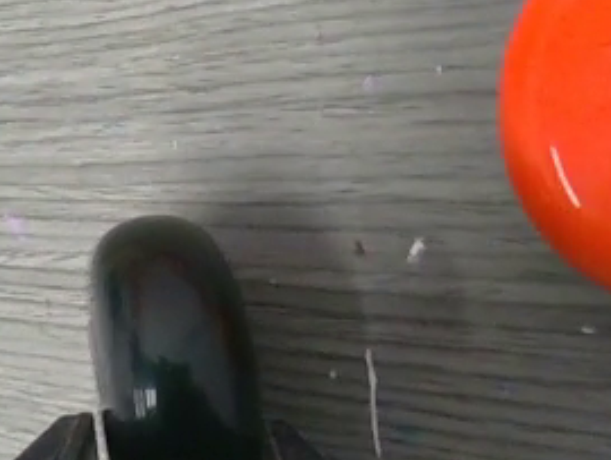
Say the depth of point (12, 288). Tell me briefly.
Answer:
It's about 6.9 inches away.
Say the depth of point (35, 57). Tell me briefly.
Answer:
It's about 6.7 inches away.
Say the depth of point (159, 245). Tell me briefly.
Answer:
It's about 5.0 inches away.
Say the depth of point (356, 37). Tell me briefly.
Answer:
It's about 5.5 inches away.
